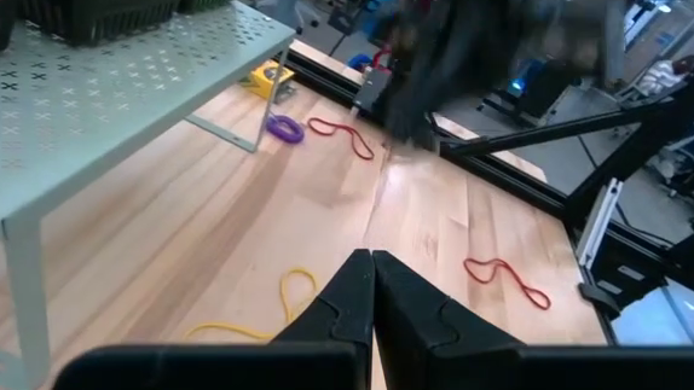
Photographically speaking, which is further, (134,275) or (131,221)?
(131,221)

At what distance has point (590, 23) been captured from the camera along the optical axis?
218mm

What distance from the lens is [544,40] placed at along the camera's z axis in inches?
9.54

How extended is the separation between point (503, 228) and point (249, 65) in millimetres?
442

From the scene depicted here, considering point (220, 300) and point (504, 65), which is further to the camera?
point (220, 300)

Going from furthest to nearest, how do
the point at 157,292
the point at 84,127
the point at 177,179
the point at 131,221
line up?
the point at 177,179 → the point at 131,221 → the point at 157,292 → the point at 84,127

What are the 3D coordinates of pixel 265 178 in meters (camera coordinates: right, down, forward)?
(-0.093, -0.019, 0.441)

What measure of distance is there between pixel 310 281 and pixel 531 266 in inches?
13.33

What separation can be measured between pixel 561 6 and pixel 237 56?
214 mm

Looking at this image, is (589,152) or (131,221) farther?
(589,152)

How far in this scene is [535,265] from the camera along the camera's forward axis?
54.4cm

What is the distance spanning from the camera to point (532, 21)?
0.788ft

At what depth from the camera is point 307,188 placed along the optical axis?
18.02 inches

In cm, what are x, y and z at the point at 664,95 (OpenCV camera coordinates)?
(44.6, -13.9, 55.9)

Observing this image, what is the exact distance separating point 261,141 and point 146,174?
15.4 centimetres

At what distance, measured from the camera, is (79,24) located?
0.205 meters

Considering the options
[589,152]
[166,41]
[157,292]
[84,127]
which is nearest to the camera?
[84,127]

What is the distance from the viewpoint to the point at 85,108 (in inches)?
7.17

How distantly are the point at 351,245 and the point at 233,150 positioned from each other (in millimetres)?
177

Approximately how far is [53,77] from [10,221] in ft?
0.299

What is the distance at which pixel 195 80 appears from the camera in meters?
0.242

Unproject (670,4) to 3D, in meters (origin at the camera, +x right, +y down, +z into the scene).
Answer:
(2.869, -1.695, 3.557)

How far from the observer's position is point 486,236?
1.796 feet
